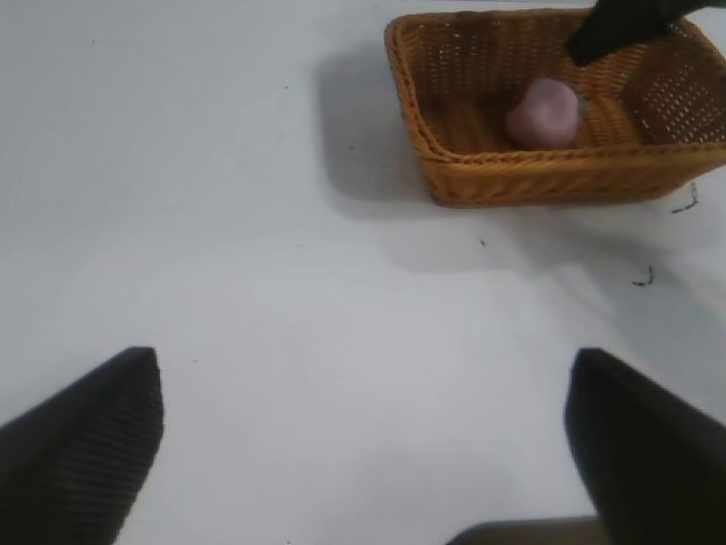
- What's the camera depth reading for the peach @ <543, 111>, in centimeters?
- 43.8 cm
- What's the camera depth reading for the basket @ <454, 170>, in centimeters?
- 37.0 cm
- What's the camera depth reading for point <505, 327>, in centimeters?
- 37.8 cm
